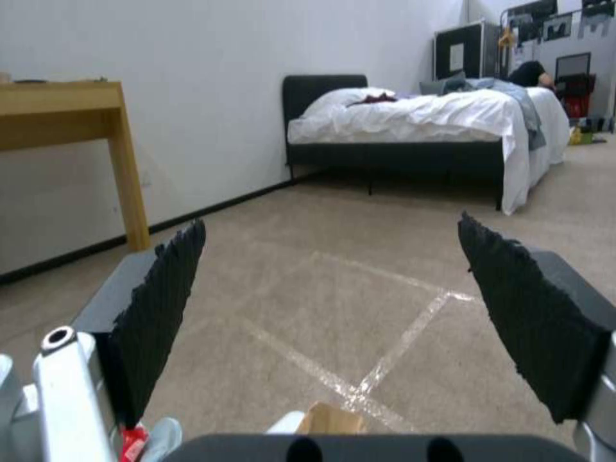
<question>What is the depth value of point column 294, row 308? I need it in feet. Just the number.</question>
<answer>4.1</answer>
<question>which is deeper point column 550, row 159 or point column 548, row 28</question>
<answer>point column 548, row 28</answer>
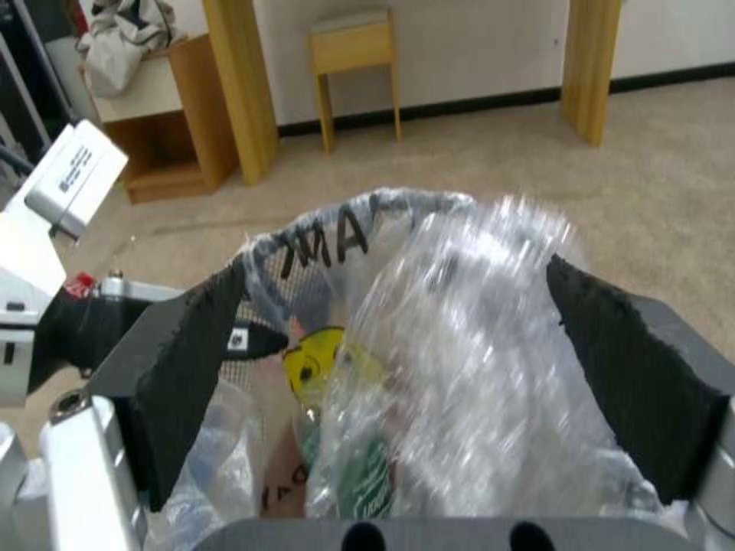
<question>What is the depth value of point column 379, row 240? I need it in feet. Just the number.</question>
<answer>0.9</answer>
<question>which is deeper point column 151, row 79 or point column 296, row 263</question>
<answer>point column 151, row 79</answer>
